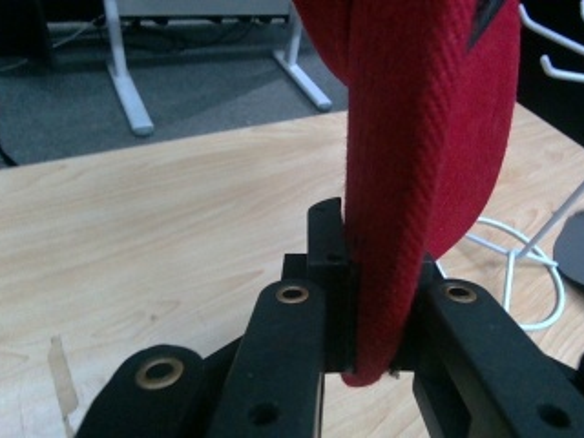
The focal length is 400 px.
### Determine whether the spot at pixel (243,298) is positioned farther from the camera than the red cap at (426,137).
yes

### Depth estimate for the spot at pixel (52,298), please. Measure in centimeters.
around 30 cm

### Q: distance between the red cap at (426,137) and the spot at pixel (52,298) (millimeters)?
around 314 mm

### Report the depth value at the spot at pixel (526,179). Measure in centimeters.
around 50 cm

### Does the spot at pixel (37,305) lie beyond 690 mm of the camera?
no

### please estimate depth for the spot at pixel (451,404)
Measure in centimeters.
around 7 cm

